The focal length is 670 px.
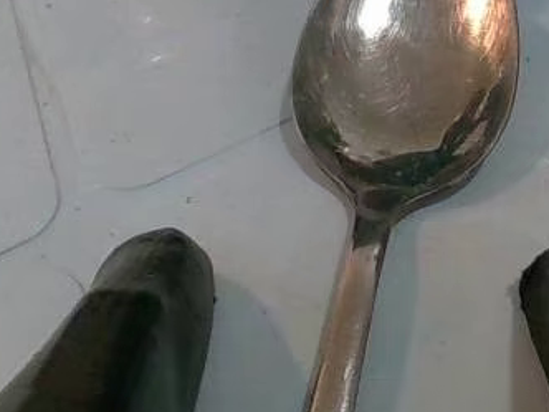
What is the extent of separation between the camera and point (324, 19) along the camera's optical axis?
0.407 ft

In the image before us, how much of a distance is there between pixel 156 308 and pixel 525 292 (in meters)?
0.059

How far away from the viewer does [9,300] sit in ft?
0.373

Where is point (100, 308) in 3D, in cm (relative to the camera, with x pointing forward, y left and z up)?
(7.6, 1.9, -1.1)

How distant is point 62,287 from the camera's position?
0.376 feet

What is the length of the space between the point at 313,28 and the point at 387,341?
5.9 cm

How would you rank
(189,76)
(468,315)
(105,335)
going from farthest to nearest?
(189,76)
(468,315)
(105,335)

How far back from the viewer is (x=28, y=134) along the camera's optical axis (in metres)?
0.138

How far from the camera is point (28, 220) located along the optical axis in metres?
0.124

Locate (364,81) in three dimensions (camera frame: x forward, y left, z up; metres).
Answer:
(0.119, -0.016, 0.022)

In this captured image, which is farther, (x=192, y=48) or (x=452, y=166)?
(x=192, y=48)

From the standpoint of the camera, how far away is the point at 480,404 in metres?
0.094

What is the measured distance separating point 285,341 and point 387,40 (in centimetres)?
5.6

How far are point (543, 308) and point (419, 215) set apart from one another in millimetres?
28

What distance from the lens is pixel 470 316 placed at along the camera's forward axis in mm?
102

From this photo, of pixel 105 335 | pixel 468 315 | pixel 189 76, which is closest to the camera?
pixel 105 335

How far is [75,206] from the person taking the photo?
12.5 centimetres

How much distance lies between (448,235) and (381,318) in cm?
2.0

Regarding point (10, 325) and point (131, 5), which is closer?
point (10, 325)

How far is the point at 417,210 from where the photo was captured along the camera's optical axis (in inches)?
4.62

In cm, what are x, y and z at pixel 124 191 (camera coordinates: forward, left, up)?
(12.6, 2.8, 0.3)

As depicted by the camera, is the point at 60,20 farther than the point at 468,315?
Yes
